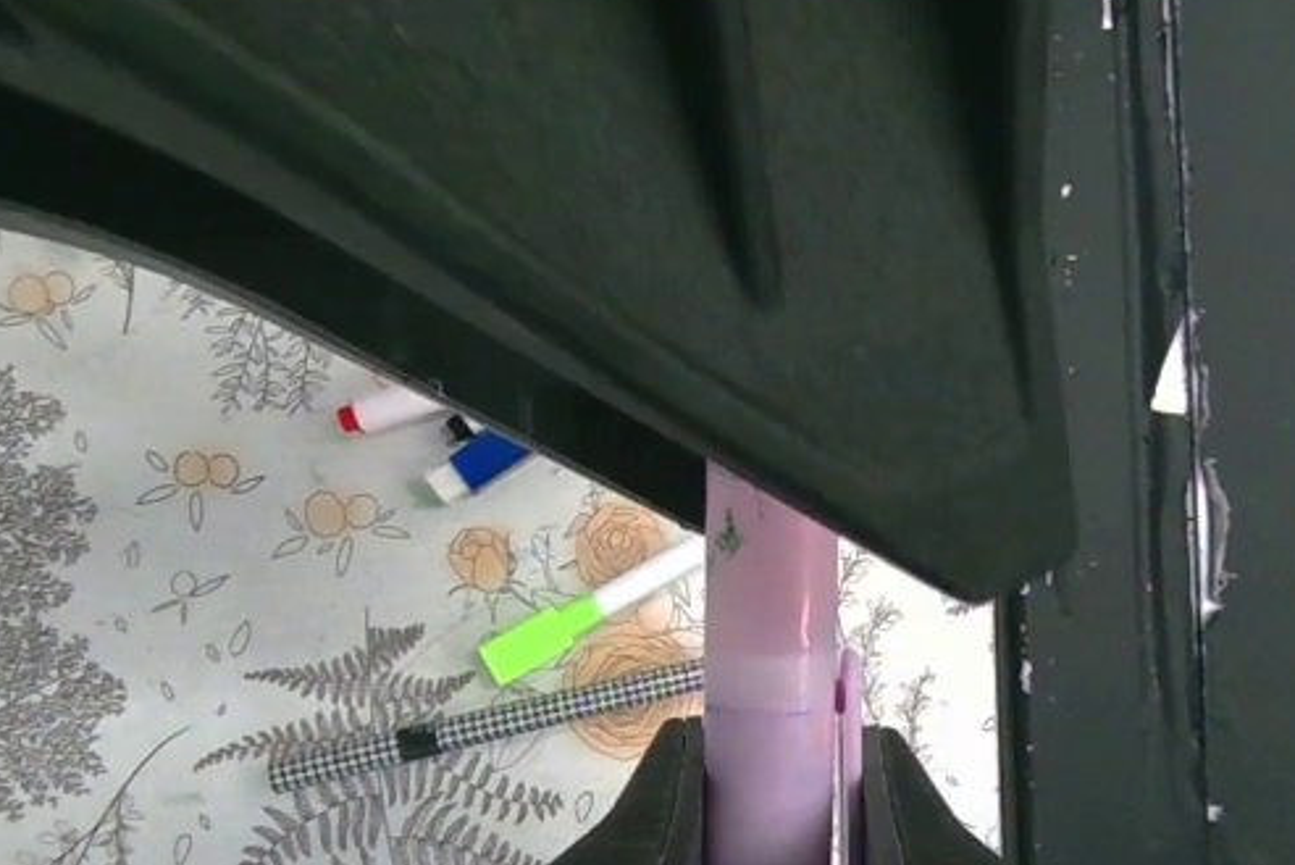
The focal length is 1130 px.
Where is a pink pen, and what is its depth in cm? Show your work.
Location: (770, 621)
Edge pixels: (704, 761), (835, 763)
Apparent size = √((835 - 704)² + (763 - 761)²) = 131 px
Physical size ≈ 1.4 cm
Distance = focal length · physical size / apparent size = 1130 · 1.4 / 131 = 12.1 cm
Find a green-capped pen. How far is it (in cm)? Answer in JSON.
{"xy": [581, 621], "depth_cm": 32.0}
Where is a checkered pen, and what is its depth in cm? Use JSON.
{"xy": [482, 724], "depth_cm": 31.5}
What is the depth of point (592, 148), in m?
0.067
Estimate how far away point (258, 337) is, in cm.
31.1
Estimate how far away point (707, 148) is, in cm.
7.1
